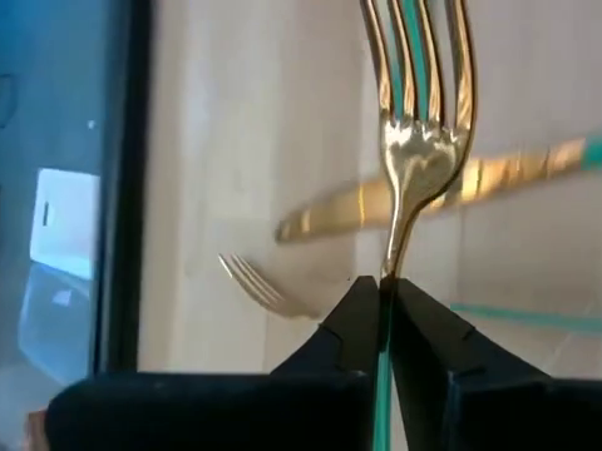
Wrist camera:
how far apart pixel (211,25) and the knife at (488,178)
About 17.3 centimeters.
Tell me how far into the scene pixel (504,183) sits, measured from the camera.
About 14.2 centimeters.
How far is the knife at (488,178) from where the picture was taken?
About 14.5 centimeters.
How far is it from pixel (222,256) over to pixel (359,100)?
About 10.6 centimeters.
So how far away from us is pixel (307,343) in this picture?
About 6.9 centimeters.
Order pixel (222,256) and pixel (359,100) by distance to the camera: which is closest?
Pixel (359,100).
How far back from the lens is pixel (314,279)?
About 18.6 centimeters.
What's the depth of pixel (119,333) in this frame?
About 26.1 centimeters.
